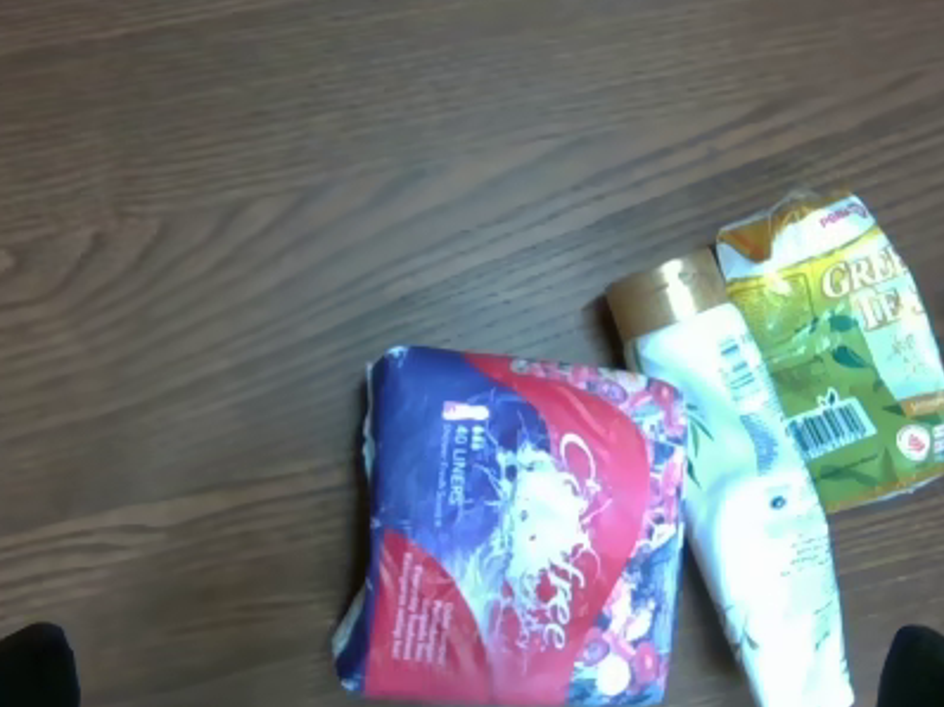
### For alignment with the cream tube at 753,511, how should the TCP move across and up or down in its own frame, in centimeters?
11.8 cm right, 10.7 cm down

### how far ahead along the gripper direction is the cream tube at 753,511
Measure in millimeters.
191 mm

